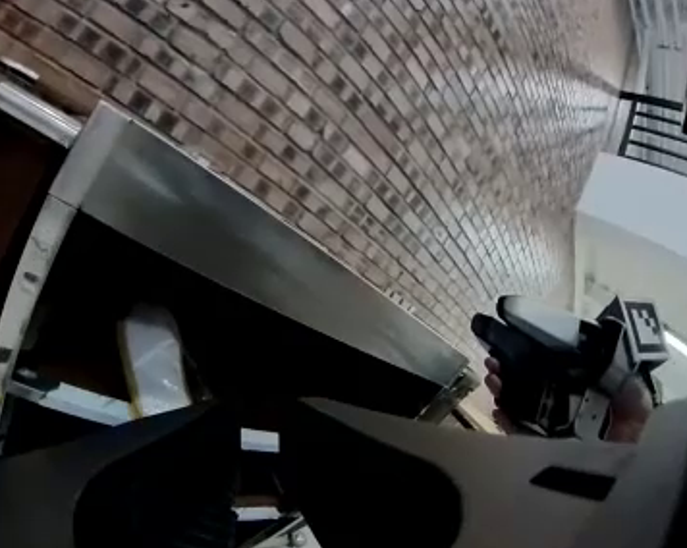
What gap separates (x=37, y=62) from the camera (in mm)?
296

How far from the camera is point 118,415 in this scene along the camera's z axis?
27.7cm

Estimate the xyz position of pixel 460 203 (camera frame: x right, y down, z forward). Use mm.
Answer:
(513, -294, 1257)

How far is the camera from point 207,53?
20.03 inches

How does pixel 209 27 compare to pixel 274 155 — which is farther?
pixel 274 155

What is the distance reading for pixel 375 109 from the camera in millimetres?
826

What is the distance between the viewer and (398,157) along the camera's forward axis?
95.7cm

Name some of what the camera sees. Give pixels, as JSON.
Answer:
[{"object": "slipper", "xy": [157, 354]}]

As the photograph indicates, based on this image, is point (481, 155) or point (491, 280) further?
point (491, 280)

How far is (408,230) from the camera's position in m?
1.142

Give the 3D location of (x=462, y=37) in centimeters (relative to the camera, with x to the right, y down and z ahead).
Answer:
(48.9, -83.9, 89.1)

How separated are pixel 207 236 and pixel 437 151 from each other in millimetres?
1041

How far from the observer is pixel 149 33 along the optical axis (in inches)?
16.38

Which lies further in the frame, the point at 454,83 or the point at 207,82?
the point at 454,83

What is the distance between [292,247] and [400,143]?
82.1 cm

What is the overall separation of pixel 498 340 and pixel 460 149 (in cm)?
104.0

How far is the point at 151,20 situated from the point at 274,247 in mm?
647

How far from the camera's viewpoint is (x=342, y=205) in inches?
36.08
